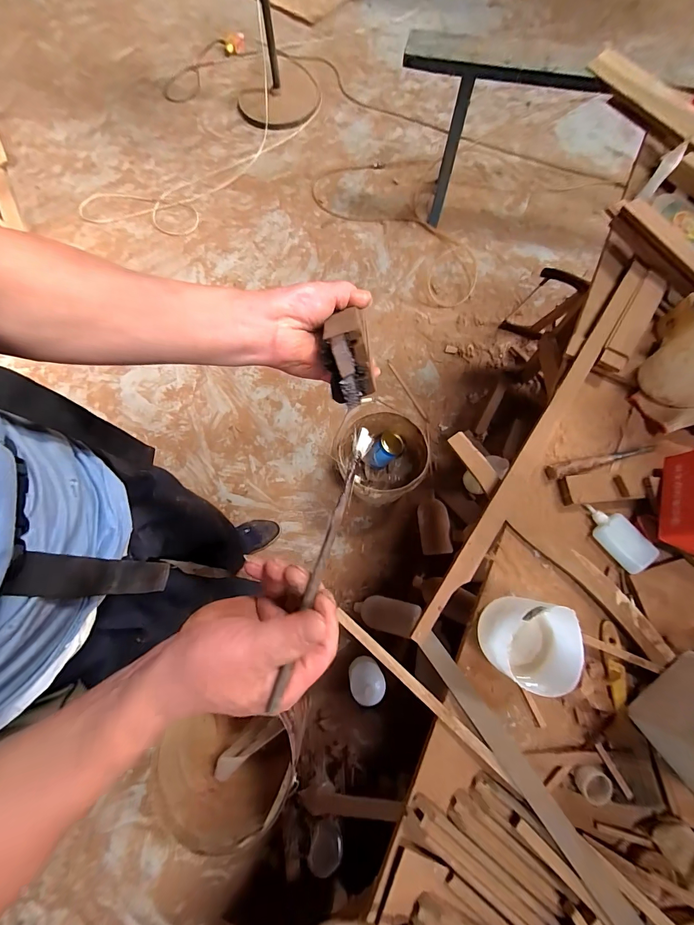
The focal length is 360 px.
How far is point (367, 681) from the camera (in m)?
0.909
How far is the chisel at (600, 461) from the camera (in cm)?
52.5
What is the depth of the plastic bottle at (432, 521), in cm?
116.0
